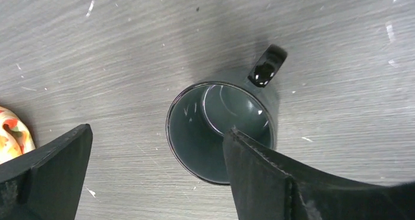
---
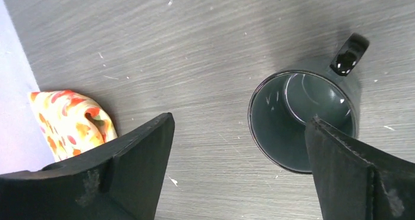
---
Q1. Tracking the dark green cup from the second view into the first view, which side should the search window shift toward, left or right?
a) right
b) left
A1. b

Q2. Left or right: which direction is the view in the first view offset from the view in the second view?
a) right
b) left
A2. a

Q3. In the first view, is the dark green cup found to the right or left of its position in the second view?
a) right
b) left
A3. b

